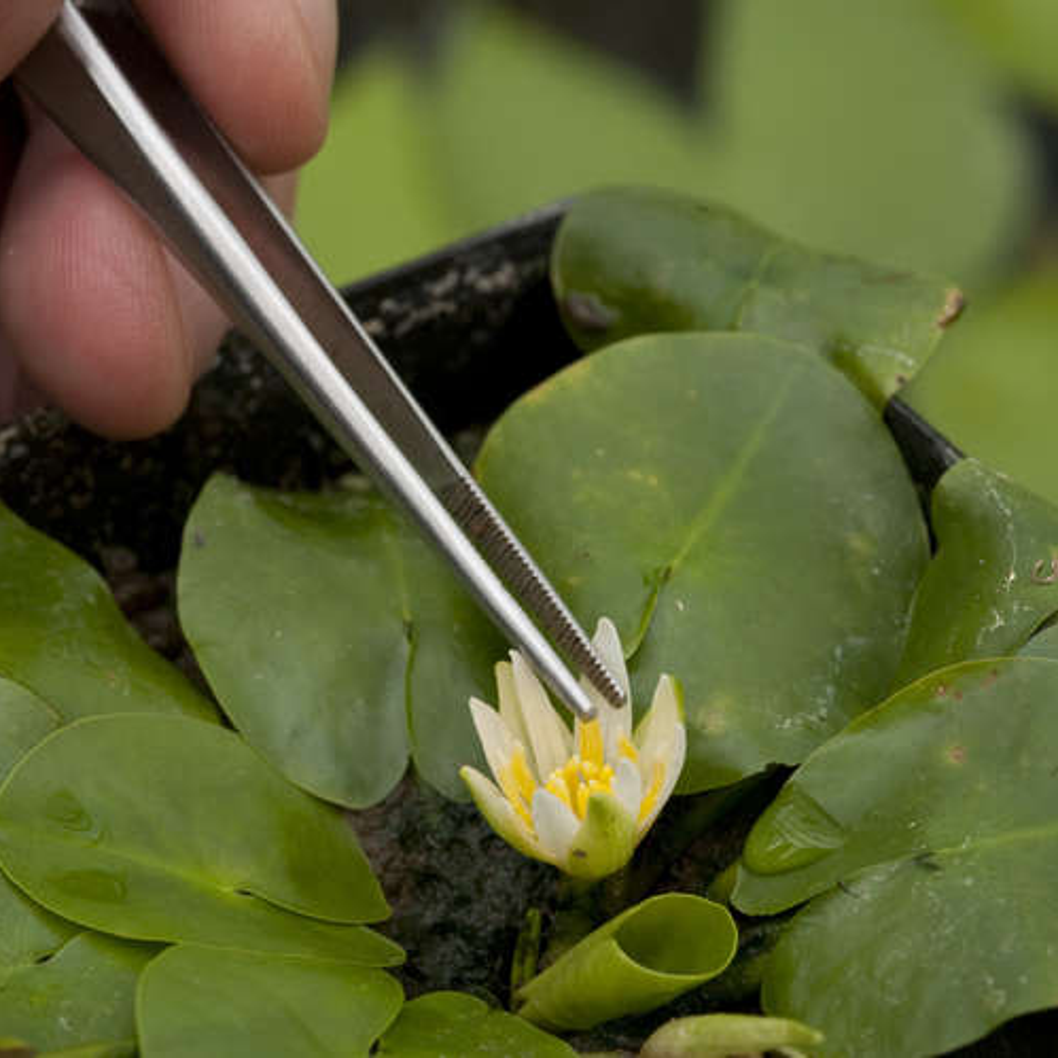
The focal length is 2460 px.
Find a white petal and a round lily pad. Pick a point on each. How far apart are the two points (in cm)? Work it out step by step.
White petal: at (662, 747), depth: about 19.3 cm
Round lily pad: at (719, 531), depth: about 21.1 cm
Gap across the image: about 1.8 cm
Depth gap = 21.1 - 19.3 = 1.8 cm
Straight-line distance = sqrt(gap across the image^2 + depth gap^2) = sqrt(1.8^2 + 1.8^2) = 2.5 cm
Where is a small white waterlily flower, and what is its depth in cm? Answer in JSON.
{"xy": [575, 768], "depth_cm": 19.6}
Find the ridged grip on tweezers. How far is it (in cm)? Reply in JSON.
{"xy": [526, 584], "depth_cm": 20.3}
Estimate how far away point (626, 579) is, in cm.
20.9
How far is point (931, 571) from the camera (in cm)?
20.6
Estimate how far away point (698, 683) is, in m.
0.202
